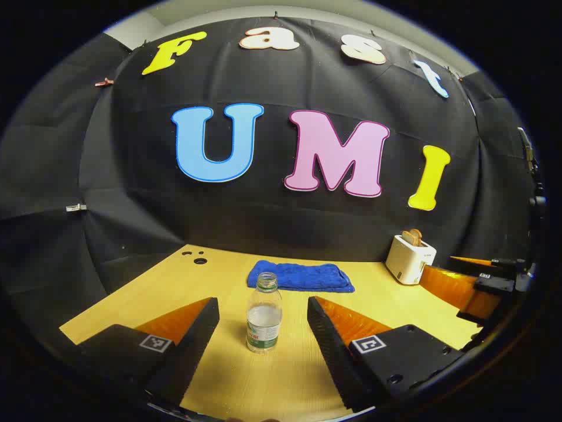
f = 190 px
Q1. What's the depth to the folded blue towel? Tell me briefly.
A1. Around 23.1 inches.

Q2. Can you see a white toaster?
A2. Yes

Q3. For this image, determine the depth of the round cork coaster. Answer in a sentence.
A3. I can't answer that: there isn't a round cork coaster in the photo.

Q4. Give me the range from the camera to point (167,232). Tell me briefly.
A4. Estimated at 26.2 inches.

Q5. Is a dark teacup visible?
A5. No

